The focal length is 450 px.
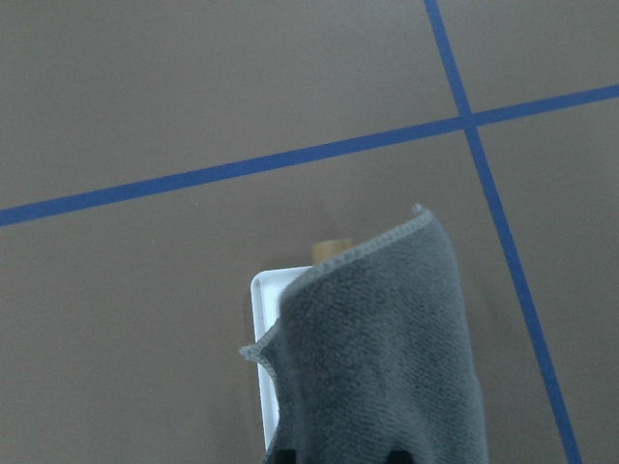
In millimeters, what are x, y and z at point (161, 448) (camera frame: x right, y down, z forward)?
(-88, 126, 264)

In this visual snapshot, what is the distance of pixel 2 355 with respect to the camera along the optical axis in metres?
0.258

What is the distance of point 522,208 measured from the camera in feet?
1.066

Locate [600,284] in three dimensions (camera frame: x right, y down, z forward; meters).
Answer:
(0.210, 0.036, 0.325)

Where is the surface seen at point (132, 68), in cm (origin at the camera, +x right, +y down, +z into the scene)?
(-11.6, -11.0, 29.5)

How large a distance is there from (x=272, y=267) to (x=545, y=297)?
0.193 meters

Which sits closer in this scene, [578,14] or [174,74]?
[174,74]

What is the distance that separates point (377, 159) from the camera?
1.026 ft

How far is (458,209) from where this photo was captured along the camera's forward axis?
31.7cm

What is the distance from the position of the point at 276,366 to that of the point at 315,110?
7.65 inches

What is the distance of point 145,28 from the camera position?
301mm

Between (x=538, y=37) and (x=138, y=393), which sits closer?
(x=138, y=393)

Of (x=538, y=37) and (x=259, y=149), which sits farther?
(x=538, y=37)

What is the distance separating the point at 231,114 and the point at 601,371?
1.026ft

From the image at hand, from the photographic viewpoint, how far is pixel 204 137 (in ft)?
0.972

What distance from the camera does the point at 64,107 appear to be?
0.934 ft

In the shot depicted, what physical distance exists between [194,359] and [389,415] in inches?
5.88

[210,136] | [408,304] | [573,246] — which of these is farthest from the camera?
[573,246]

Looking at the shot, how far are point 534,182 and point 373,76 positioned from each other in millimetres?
141

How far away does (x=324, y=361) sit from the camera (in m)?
0.161

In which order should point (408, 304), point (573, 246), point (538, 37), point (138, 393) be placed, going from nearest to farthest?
point (408, 304) < point (138, 393) < point (573, 246) < point (538, 37)

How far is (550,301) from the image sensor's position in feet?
1.041

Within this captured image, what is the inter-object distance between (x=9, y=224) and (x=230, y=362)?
6.17 inches
